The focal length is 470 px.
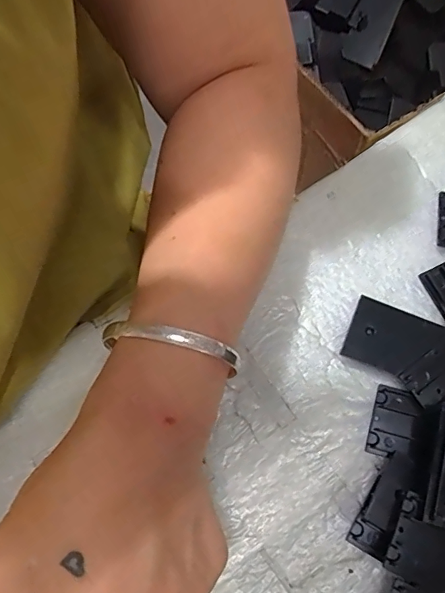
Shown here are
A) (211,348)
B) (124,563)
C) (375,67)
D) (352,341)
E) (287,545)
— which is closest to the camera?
(124,563)

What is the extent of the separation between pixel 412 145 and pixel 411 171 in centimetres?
1.7

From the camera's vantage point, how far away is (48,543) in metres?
0.149

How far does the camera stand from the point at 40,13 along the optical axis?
0.515 ft

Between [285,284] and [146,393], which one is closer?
[146,393]

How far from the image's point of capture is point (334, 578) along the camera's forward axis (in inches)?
8.10

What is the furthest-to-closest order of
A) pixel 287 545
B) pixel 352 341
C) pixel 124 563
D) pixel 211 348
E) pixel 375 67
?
pixel 375 67
pixel 352 341
pixel 287 545
pixel 211 348
pixel 124 563

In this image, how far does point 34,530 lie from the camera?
152 mm

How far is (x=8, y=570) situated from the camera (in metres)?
0.157

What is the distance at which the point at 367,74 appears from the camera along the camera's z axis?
893mm

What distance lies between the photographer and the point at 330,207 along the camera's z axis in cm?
27.5

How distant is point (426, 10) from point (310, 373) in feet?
3.148

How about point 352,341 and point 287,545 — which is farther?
point 352,341

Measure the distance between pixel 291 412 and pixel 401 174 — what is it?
0.158 meters

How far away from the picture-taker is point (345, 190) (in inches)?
11.02

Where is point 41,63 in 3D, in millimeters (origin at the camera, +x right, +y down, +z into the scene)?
(-56, -72, 161)

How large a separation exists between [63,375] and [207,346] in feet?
0.359

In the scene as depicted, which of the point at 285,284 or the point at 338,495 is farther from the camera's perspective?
the point at 285,284

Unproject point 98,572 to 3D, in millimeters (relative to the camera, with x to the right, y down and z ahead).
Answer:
(-40, 90, 145)

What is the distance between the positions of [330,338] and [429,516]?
0.098 m

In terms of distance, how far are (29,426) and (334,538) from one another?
16.2 centimetres

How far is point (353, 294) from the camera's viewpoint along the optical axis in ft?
0.825

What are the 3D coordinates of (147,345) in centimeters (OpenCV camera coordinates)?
(-2.6, 1.8, 16.7)
